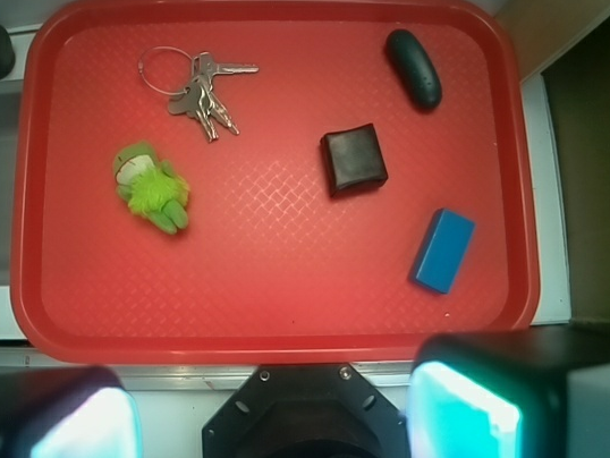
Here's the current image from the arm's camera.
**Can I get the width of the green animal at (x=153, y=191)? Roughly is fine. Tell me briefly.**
Somewhere near 41 millimetres.

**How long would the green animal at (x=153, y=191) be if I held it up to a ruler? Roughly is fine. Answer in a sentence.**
I'd put the green animal at (x=153, y=191) at 73 millimetres.

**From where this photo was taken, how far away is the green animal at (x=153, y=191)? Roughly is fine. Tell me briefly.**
About 261 millimetres from the camera.

